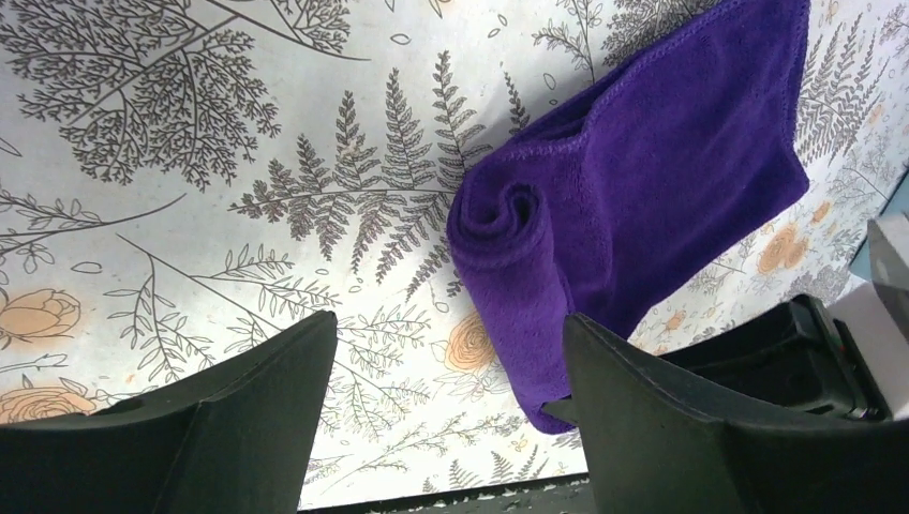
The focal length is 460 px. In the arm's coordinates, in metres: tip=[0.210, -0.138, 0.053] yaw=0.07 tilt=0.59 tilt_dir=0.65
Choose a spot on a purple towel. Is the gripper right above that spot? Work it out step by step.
Purple towel: at (645, 176)
Where the gripper would land: (388, 251)
Gap right in the image: about 0.138 m
Gap up in the image: about 0.008 m
Image right, in the arm's axes = (cos(yaw), sin(yaw)) = (cos(0.07), sin(0.07)) = (0.998, 0.070)
Image up, in the arm's axes = (-sin(yaw), cos(yaw)) = (-0.070, 0.998)
Move = gap right * image right + gap up * image up = 0.138 * (0.998, 0.070) + 0.008 * (-0.070, 0.998) = (0.137, 0.018) m
Target = tip + move = (0.210, -0.138) + (0.137, 0.018) = (0.347, -0.120) m
Distance to move = sqrt(0.137^2 + 0.018^2) = 0.138 m
Lined up (within 0.02 m)? 0.138 >= 0.02, so no
